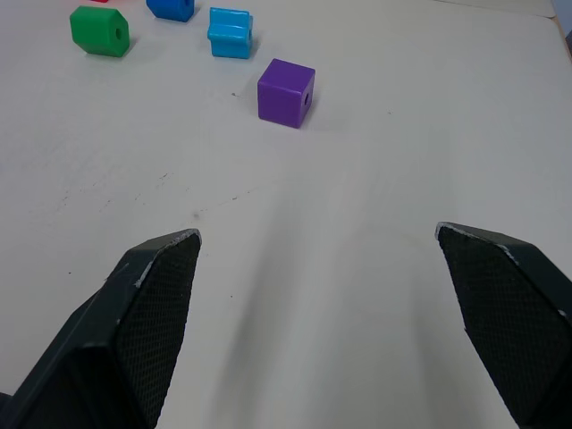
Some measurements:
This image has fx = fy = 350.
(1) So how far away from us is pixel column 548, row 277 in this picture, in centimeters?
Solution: That's 6.5 cm.
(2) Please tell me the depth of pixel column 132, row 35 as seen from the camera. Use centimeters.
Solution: Pixel column 132, row 35 sits about 28.9 cm away.
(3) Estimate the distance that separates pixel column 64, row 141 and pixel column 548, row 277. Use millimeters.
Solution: Close to 247 mm.
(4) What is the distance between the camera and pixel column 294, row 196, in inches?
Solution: Looks like 8.0 in.
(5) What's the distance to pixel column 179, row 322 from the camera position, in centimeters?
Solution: Its depth is about 8.4 cm.
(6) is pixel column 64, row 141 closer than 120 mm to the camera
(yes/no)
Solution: No.
